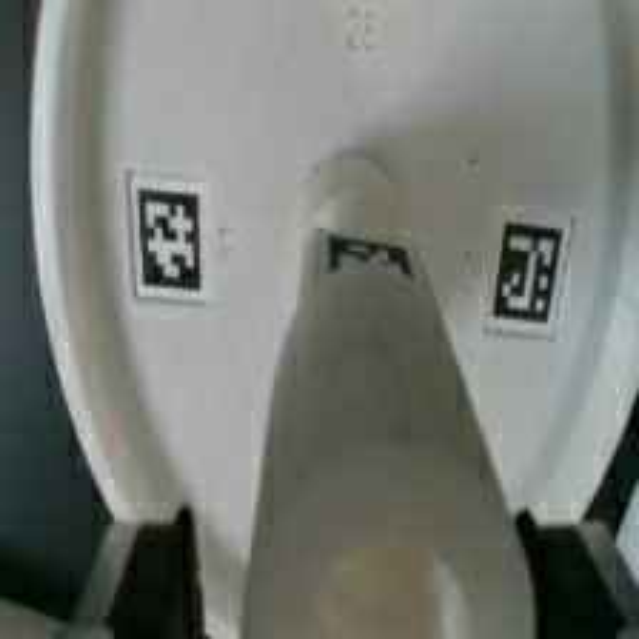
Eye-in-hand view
Question: For this image, determine the depth of the spot at (55, 503). I need it in inches. No need to be exact.
Answer: 7 in

Question: How much further from the lens than the spot at (443, 104) is the spot at (169, 409), in inches? No need to be exact.
Answer: 1 in

Question: Could you estimate how far the spot at (41, 346) is from the camera, in inches? No need to be exact.
Answer: 7 in

Question: the spot at (89, 172) further from lens than the spot at (78, 523)
Answer: no

Question: Depth to the spot at (420, 72), please. I need it in inches. No need to be exact.
Answer: 6 in

Question: Checking: how far is the spot at (169, 409) from the spot at (420, 72), in inches? No need to be exact.
Answer: 4 in

